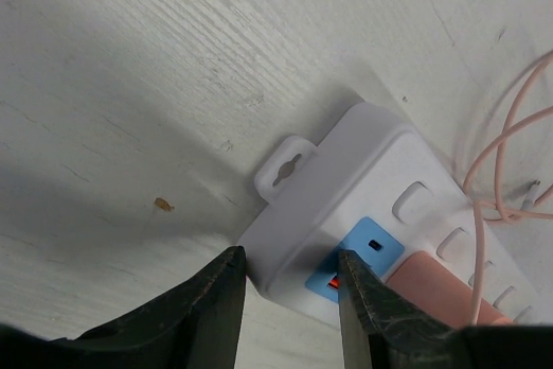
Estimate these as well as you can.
To line the gripper up with the white plastic power strip seen at (373, 170), it needs to move 3 cm right.
